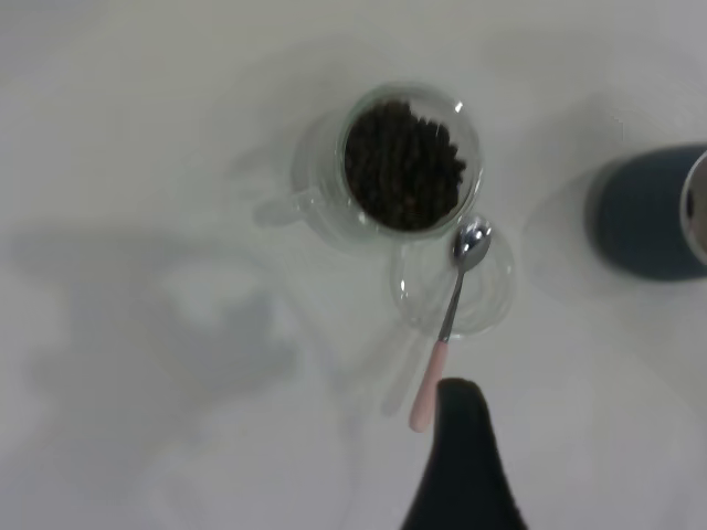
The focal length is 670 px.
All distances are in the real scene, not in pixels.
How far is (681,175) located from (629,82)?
122 mm

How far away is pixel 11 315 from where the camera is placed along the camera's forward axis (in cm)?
39.5

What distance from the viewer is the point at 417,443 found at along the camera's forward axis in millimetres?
460

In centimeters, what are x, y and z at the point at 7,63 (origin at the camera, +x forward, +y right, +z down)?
(39.8, -20.6, -12.2)

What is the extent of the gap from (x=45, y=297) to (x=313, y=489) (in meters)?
0.203

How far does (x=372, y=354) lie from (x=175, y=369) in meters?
0.127

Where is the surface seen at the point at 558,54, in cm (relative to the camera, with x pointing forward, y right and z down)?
(49.1, 14.2, -15.7)

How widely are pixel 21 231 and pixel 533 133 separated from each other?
0.340 metres

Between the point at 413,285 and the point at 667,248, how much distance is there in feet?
0.526

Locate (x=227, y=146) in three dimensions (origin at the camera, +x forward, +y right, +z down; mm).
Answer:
(431, -85, -81)

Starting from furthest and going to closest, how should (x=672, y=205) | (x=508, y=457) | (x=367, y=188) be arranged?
(x=508, y=457), (x=672, y=205), (x=367, y=188)

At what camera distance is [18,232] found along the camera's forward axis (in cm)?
39.8

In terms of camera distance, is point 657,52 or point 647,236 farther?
point 657,52

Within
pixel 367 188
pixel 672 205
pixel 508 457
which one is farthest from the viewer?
pixel 508 457

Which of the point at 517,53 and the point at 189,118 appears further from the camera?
the point at 517,53

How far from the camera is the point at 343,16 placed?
1.479ft

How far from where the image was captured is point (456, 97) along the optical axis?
0.470 m

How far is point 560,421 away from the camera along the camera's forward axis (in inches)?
19.22

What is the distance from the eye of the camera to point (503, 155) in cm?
47.8

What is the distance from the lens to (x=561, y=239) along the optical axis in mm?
489

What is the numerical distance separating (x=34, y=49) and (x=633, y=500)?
504 millimetres

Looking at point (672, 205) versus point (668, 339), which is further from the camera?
point (668, 339)

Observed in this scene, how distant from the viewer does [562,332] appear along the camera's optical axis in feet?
1.604
